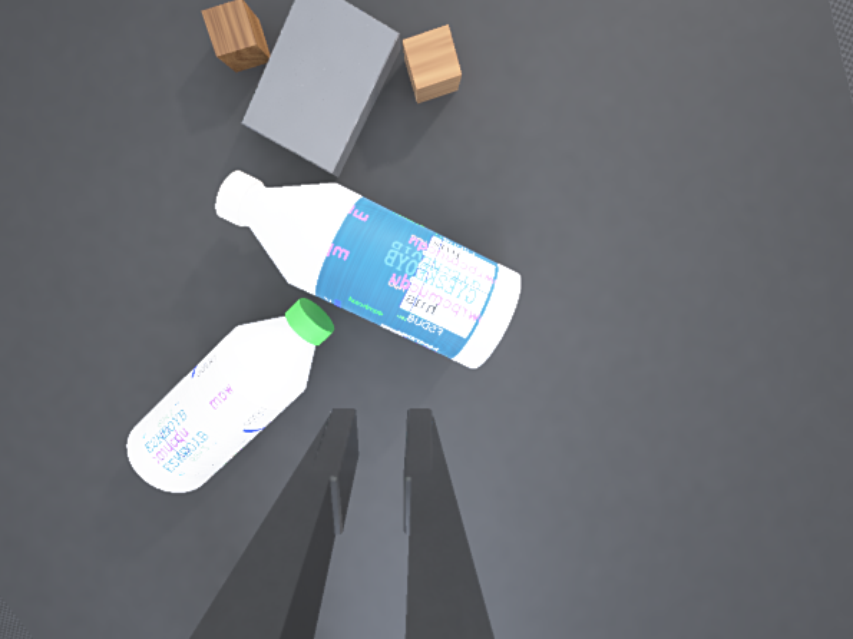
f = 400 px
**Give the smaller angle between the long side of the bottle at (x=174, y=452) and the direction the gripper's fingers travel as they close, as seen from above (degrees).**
43

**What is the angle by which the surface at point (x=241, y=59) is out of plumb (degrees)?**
0

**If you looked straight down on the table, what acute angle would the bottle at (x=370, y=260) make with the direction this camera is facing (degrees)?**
62

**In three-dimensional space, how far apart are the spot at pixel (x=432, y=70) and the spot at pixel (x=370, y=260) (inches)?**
5

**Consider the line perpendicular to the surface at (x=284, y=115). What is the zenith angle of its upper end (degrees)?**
0

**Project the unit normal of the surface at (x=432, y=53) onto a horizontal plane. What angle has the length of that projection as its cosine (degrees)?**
90

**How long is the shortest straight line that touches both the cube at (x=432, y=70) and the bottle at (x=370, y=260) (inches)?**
3

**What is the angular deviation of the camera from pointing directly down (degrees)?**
13

